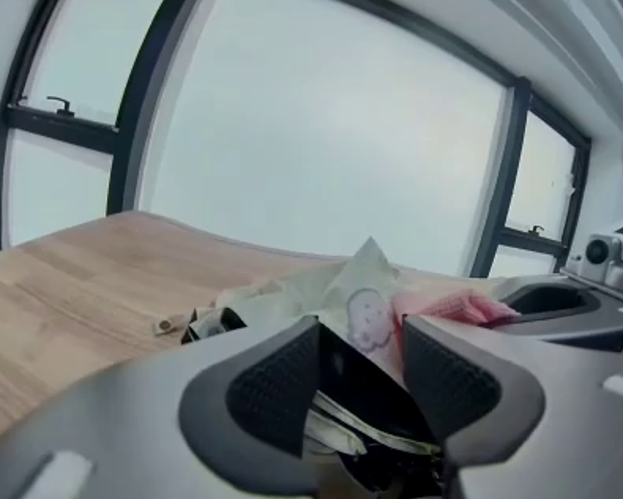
Operator: I'd like the distance from the camera to the spot at pixel <287, 158>. [mm]
Robot: roughly 885 millimetres
Operator: What's the camera's distance to the spot at pixel <350, 210> in mm?
Robot: roughly 968 millimetres
Operator: What depth would a depth sensor at the camera report for the spot at pixel <551, 348> in mm?
Robot: roughly 49 millimetres
